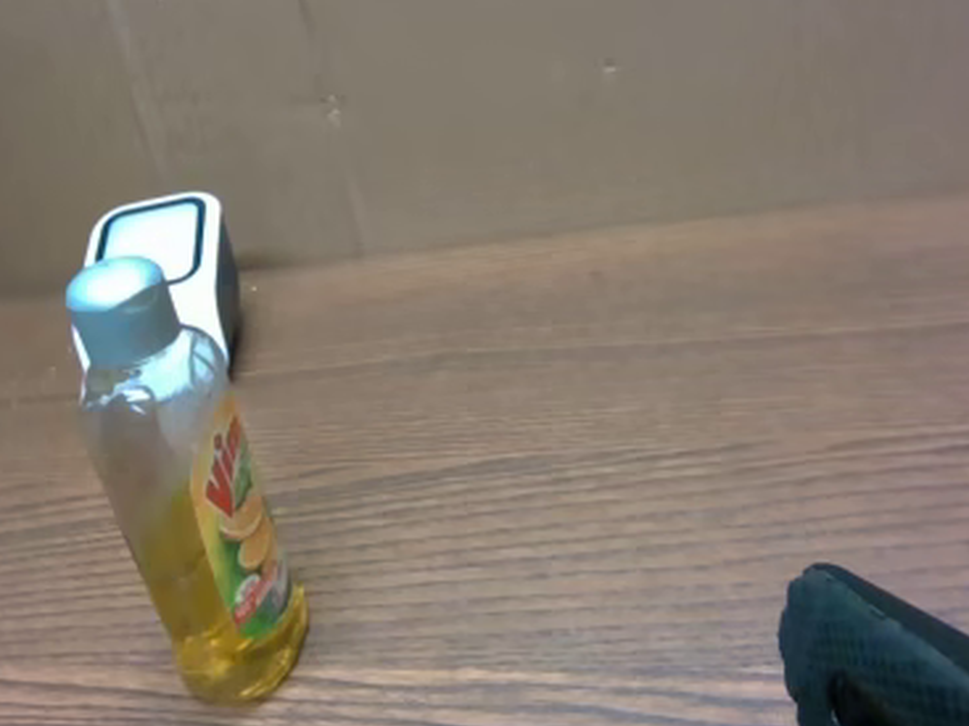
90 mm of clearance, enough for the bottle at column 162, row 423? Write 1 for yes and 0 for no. 1
